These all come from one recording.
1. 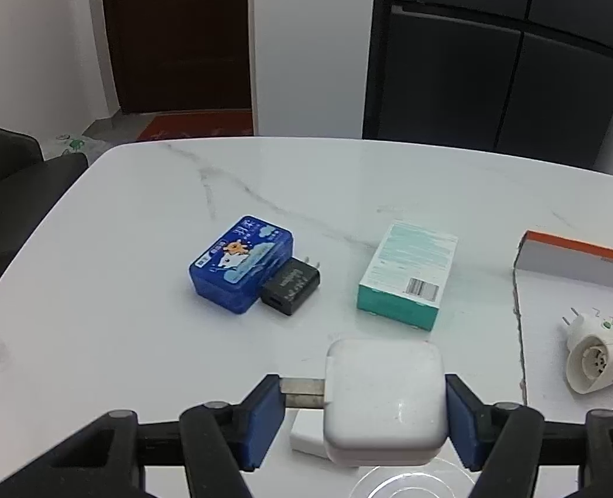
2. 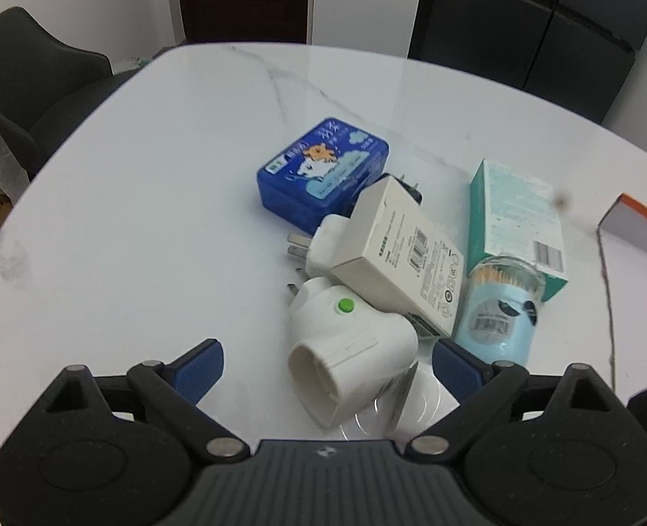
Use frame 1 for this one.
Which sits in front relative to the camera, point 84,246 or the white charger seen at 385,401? The white charger seen at 385,401
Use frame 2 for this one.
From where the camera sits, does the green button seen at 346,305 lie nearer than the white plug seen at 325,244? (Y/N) Y
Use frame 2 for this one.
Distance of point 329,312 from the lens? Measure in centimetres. 15.9 cm
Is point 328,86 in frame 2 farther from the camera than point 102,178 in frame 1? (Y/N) N
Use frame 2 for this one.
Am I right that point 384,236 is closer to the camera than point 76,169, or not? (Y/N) Y
